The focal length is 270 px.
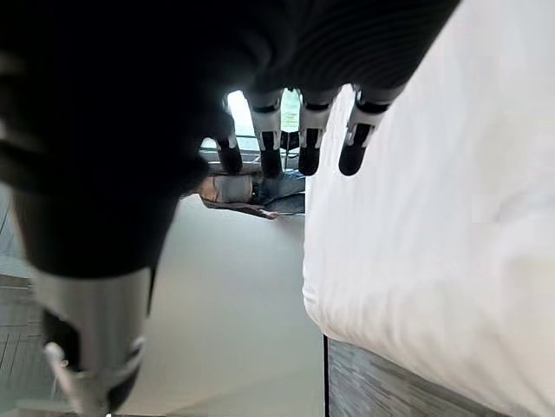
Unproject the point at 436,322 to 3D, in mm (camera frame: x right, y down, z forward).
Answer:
(172, 101, 275)

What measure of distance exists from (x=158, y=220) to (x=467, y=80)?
315 millimetres

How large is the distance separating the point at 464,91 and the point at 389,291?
0.237m

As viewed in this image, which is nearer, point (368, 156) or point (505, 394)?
point (505, 394)

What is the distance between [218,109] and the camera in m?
0.068

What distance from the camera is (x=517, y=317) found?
7.84 inches

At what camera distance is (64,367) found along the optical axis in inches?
3.42

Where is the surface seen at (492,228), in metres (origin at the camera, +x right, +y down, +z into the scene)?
(0.181, 0.005, 0.218)

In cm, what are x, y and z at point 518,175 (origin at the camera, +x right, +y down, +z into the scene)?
(18.5, -3.3, 19.9)

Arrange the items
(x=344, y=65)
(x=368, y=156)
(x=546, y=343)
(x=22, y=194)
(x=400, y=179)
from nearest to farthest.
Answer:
1. (x=22, y=194)
2. (x=344, y=65)
3. (x=546, y=343)
4. (x=400, y=179)
5. (x=368, y=156)

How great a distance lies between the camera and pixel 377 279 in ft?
1.283

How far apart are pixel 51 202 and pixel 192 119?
0.037 metres

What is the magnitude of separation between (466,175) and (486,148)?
27 millimetres

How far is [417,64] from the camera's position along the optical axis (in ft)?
0.291

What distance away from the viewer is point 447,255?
0.267 metres

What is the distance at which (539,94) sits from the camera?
0.190 meters

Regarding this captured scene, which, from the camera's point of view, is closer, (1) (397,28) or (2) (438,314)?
(1) (397,28)

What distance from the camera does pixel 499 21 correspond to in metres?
0.225

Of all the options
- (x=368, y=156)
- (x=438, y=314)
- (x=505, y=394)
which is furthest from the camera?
(x=368, y=156)

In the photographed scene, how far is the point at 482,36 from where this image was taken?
0.243m

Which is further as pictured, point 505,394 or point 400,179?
point 400,179

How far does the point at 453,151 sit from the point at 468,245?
0.302 ft

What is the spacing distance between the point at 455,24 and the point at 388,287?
30.0 cm
